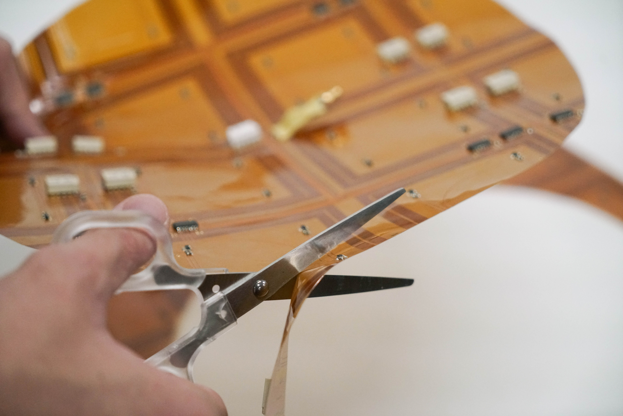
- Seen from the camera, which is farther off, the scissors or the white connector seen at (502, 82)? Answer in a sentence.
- That's the white connector.
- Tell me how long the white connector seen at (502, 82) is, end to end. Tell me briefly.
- 0.7 inches.
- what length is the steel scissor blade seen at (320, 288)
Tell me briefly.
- 3.6 inches, roughly.
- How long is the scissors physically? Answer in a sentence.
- It's about 5.7 inches long.
